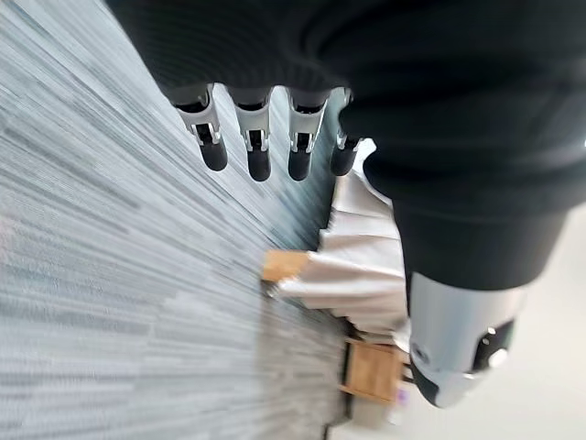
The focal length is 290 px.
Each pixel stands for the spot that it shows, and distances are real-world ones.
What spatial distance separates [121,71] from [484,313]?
0.716 metres

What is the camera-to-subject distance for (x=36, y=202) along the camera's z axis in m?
0.463

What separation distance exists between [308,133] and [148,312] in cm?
67.2

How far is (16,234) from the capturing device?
445mm

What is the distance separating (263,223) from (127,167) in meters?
0.529

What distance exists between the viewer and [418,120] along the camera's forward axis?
63 mm

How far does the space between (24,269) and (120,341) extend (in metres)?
0.239

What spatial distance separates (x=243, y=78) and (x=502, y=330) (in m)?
0.120

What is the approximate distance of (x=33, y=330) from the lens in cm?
47.3

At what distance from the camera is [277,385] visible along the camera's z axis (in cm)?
127.5

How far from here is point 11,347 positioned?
1.471ft

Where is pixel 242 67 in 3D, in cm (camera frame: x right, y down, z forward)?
(-1.5, -4.5, 7.6)

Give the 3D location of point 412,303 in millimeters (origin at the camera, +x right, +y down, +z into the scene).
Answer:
(46, 27, 114)

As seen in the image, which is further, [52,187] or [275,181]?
[275,181]

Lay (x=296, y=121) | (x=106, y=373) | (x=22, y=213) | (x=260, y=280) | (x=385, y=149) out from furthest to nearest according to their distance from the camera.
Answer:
(x=260, y=280) > (x=106, y=373) > (x=22, y=213) > (x=296, y=121) > (x=385, y=149)

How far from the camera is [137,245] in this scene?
2.071 ft

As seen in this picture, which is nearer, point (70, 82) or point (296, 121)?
point (296, 121)

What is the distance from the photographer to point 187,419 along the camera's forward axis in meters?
0.812

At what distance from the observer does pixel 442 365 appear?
0.402 ft

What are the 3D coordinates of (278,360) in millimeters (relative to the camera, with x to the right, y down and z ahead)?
(-85, 549, 1266)

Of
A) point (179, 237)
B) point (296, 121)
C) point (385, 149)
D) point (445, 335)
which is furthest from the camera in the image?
point (179, 237)

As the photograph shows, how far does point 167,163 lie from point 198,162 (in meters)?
0.102

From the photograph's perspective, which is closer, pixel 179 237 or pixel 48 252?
pixel 48 252
